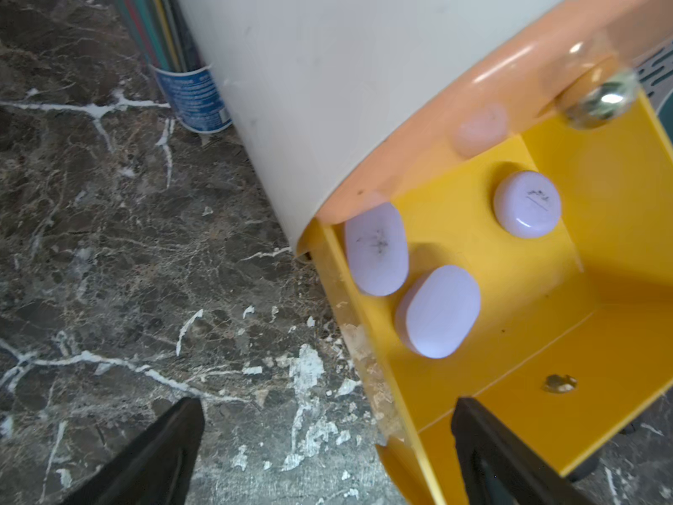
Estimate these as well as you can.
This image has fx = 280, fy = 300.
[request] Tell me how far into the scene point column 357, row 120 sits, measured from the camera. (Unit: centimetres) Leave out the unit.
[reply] 9.0
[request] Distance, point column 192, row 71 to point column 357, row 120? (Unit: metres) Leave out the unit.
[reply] 0.200
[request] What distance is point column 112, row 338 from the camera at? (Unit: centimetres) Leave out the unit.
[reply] 24.4
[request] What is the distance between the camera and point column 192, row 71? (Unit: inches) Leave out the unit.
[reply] 8.6
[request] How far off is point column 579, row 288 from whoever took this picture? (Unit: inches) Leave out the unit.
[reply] 9.3
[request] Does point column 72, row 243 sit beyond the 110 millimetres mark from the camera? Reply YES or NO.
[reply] YES
